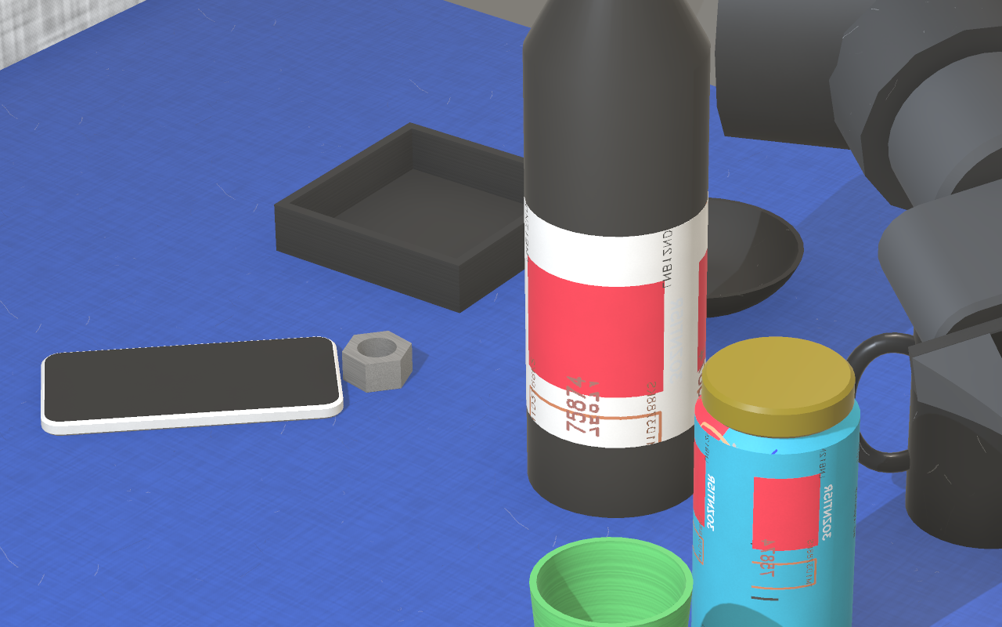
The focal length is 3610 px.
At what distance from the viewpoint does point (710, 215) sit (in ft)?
6.542

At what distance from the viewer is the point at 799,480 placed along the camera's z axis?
5.156 ft

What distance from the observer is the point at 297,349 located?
1.895m

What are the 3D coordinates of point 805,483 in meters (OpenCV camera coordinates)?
(0.133, 0.074, 1.573)

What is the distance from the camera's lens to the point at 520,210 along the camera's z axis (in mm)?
2042

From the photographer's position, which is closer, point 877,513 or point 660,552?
point 660,552

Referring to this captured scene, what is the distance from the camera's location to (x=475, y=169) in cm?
206.0

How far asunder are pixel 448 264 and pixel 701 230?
252 millimetres

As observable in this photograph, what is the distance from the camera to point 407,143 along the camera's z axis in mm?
2077

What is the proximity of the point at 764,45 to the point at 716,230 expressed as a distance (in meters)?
0.730

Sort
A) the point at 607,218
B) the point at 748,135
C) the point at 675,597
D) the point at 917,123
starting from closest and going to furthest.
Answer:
the point at 917,123 < the point at 748,135 < the point at 675,597 < the point at 607,218

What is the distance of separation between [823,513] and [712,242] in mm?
425

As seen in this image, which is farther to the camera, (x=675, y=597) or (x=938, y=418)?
(x=938, y=418)

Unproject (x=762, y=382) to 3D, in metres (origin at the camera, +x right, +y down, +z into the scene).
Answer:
(0.114, 0.030, 1.578)

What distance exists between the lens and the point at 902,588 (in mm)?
1706

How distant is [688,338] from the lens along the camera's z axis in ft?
5.685

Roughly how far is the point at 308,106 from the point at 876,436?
495mm
